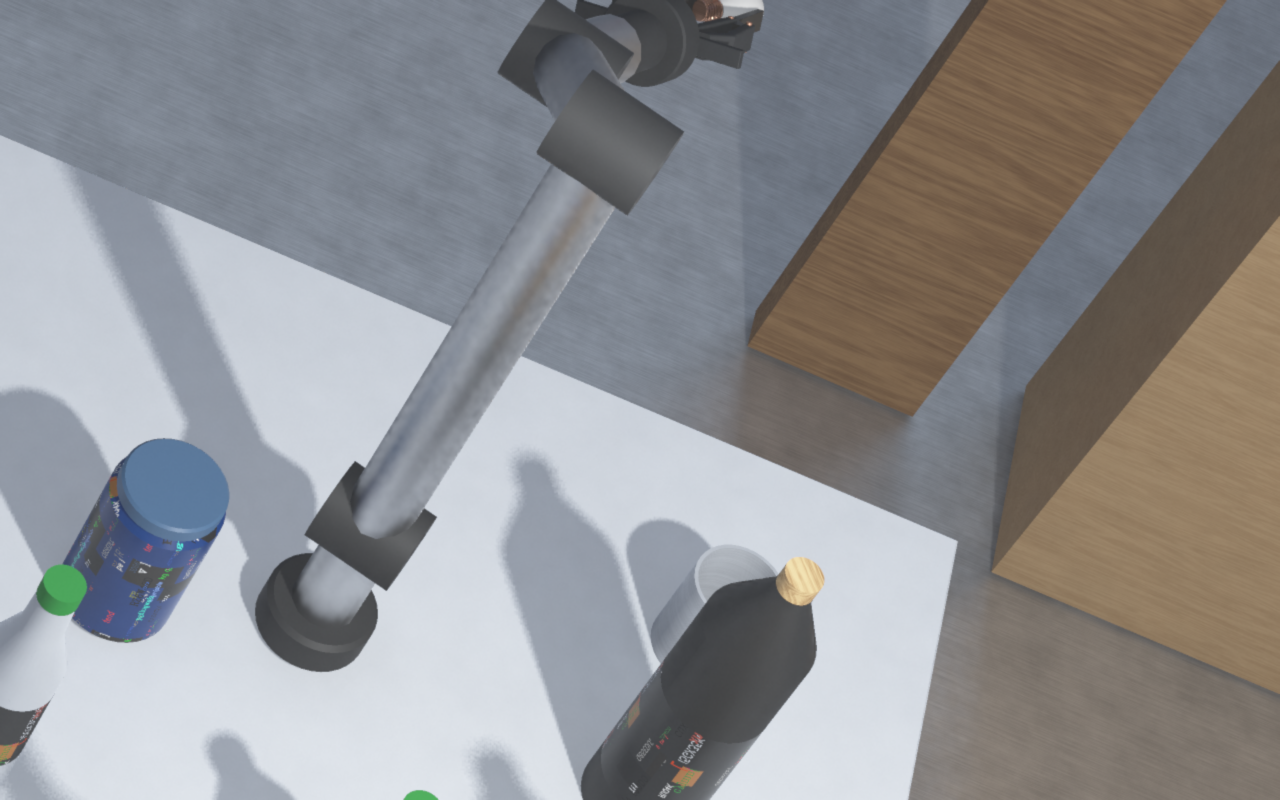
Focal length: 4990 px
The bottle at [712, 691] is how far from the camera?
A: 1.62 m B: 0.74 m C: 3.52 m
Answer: C
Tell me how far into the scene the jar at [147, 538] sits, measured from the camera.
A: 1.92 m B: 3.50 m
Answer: B
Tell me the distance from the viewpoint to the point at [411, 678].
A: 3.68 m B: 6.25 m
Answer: A
